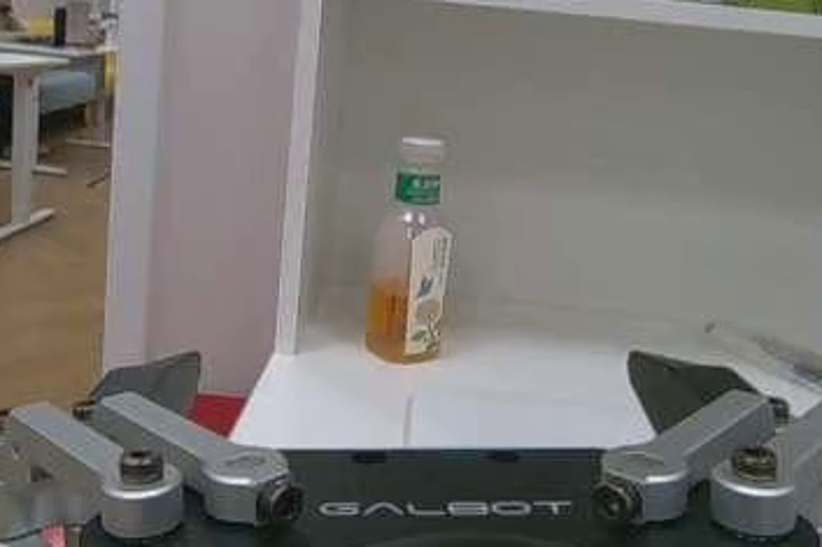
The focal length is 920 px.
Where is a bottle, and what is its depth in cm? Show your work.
Pixel: (415, 245)
Opposite edges: (400, 363), (425, 138)
Size in pixels = √((425 − 400)² + (363 − 138)²) = 226 px
Actual size ≈ 19.9 cm
Depth = focal length × actual size ÷ size in pixels = 920 × 19.9 ÷ 226 = 81.0 cm
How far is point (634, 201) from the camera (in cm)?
98.6
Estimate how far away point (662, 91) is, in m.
0.97
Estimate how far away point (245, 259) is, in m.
1.04
